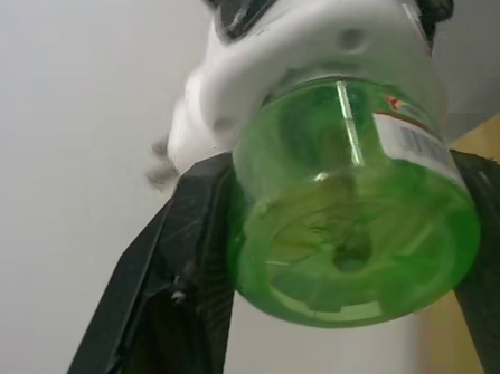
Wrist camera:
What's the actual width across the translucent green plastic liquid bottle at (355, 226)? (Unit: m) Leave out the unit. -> 0.037
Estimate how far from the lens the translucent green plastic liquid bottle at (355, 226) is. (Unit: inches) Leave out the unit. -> 2.8
